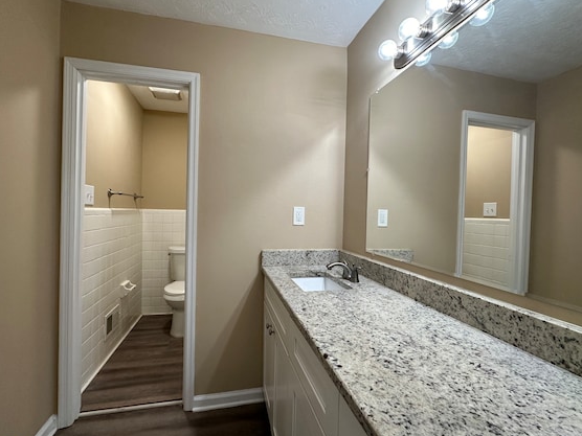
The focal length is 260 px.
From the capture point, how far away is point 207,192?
166 cm

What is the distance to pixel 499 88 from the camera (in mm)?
903

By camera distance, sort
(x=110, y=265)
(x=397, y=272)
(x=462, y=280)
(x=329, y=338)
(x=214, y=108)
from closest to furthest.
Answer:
(x=329, y=338) → (x=462, y=280) → (x=397, y=272) → (x=214, y=108) → (x=110, y=265)

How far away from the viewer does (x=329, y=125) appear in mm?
1858

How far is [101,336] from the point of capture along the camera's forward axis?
2.01 m

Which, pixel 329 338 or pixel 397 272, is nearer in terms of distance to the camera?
pixel 329 338

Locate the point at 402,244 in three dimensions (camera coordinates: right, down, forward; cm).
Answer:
(57, 13, 139)

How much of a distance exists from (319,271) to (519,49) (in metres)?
1.32

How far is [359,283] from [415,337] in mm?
600

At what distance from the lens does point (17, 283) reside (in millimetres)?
1176

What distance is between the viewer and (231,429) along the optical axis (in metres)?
1.53

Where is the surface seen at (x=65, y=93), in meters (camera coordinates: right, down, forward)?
(-1.29, -0.71, 1.44)

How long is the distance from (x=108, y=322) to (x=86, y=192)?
1.11 metres

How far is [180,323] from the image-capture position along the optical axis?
262cm

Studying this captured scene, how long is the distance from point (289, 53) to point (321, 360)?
183 cm

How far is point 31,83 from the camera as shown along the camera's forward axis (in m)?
1.23

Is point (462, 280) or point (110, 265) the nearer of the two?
point (462, 280)

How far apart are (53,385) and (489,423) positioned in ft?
6.76

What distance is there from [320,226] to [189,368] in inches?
49.4

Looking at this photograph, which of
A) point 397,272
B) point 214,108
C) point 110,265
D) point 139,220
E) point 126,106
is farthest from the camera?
point 139,220

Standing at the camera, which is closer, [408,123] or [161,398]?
[408,123]

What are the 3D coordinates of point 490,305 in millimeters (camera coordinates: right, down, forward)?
(648, 286, 887)

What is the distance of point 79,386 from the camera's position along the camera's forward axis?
1556mm
